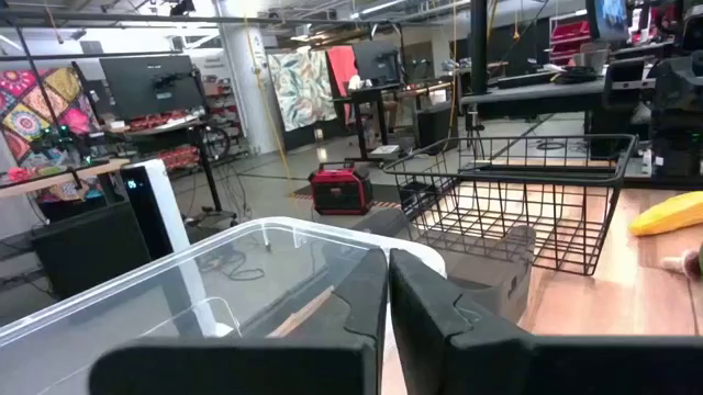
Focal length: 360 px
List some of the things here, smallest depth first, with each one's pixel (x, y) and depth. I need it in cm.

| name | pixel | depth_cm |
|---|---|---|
| clear plastic container | [226, 283] | 28.8 |
| black monitor | [140, 87] | 226.6 |
| floral fabric | [24, 112] | 258.3 |
| black standing desk | [168, 136] | 270.2 |
| red black jobsite radio | [337, 188] | 297.7 |
| red cloth | [342, 58] | 364.5 |
| black standing desk | [370, 94] | 367.7 |
| black monitor | [376, 60] | 369.7 |
| floral fabric | [301, 82] | 385.4 |
| black monitor | [422, 70] | 437.9 |

